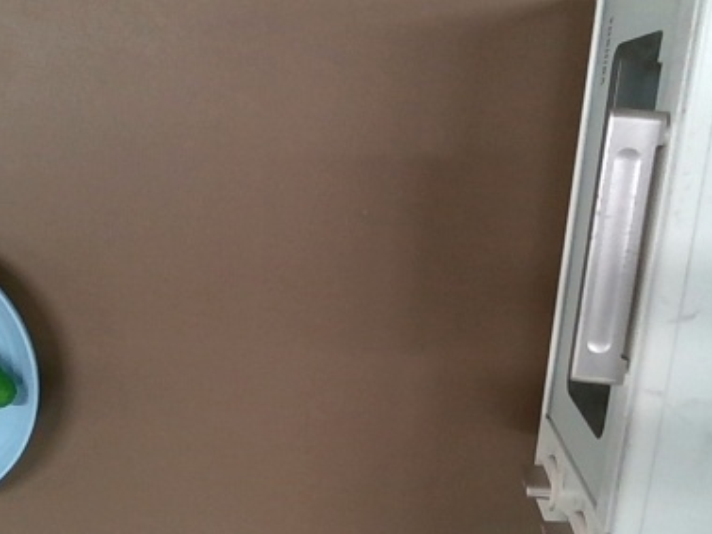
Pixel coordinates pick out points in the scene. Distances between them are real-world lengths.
distance from the spot at (316, 240) to the spot at (261, 312) is roughly 6.9 centimetres
The segment joining the spot at (401, 2) and the spot at (595, 138) has a length of 16.2 centimetres.
From the viewpoint of this photo, the spot at (261, 312) is 55.2 centimetres away.
Relative to the camera, the spot at (53, 512) sits at a depth of 59.1 centimetres.
The distance separating the spot at (53, 512) and the spot at (114, 514) is roughly 5.0 centimetres.
By my estimate, the spot at (114, 514) is 59.1 centimetres from the camera.
In this image, the depth of the spot at (316, 240) is roughly 54.0 centimetres.
The range from the camera to the spot at (641, 187) is 33.9 centimetres.
